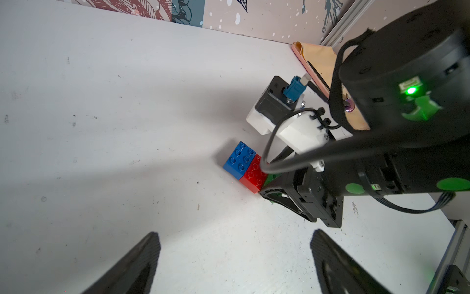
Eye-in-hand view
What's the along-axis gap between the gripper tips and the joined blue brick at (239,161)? The joined blue brick at (239,161): 6.5 in.
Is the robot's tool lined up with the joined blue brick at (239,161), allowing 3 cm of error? Nope
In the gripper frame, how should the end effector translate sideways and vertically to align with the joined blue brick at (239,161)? The gripper should go 0.3 in to the right and 2.3 in down.
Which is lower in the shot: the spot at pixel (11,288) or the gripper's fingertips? In the shot, the spot at pixel (11,288) appears lower than the gripper's fingertips.
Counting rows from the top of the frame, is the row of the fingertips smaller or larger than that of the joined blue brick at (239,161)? The row number is larger for the fingertips.
